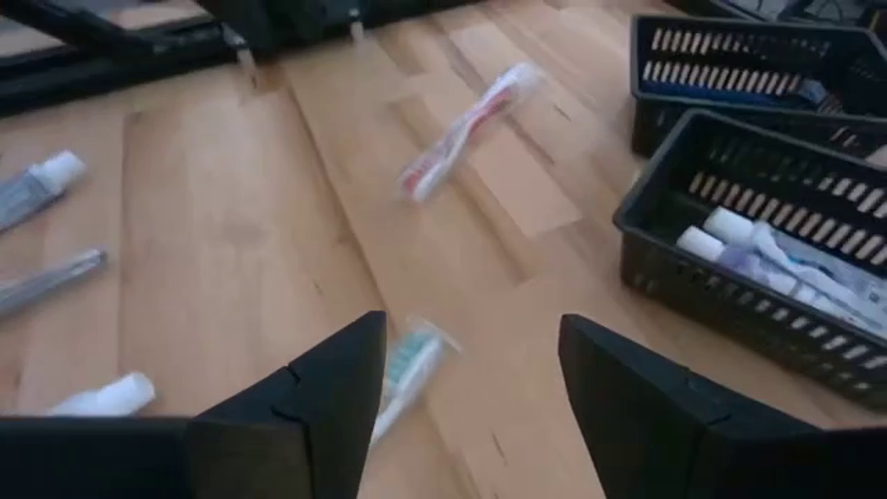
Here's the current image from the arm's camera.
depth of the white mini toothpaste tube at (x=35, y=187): 30 cm
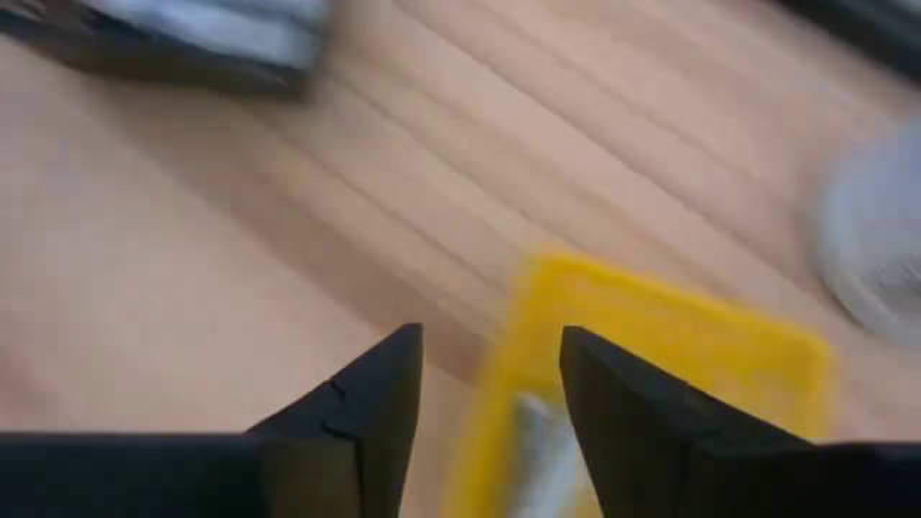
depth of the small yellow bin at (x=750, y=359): 19 cm
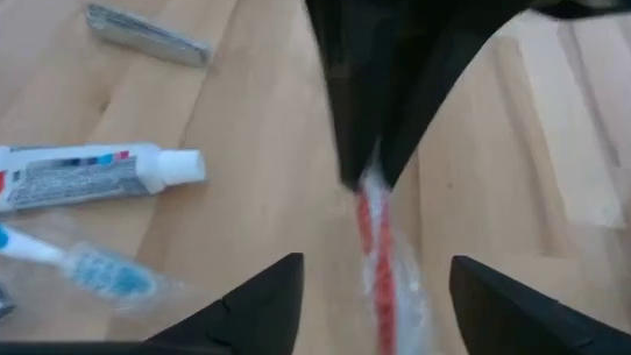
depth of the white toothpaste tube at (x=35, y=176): 18 cm
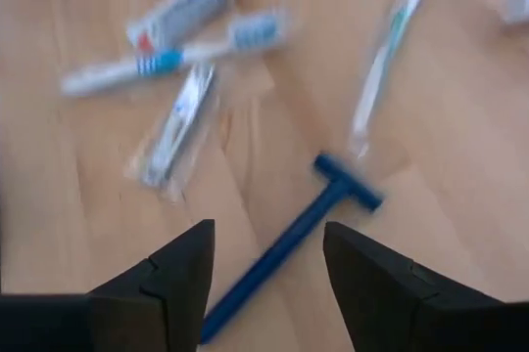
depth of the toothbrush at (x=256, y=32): 20 cm
